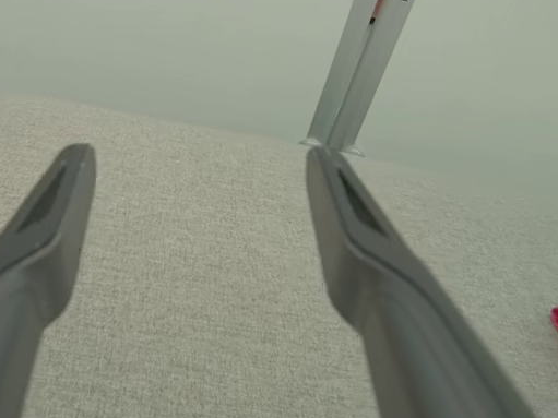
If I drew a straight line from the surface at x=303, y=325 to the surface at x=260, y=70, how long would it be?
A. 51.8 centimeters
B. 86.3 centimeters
A
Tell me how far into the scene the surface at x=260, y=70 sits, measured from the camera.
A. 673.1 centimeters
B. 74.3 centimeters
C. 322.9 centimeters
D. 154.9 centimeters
B
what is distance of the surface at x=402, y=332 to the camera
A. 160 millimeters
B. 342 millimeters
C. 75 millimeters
C
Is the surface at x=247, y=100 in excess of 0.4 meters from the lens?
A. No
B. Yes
B
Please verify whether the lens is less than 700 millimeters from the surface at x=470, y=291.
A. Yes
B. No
A
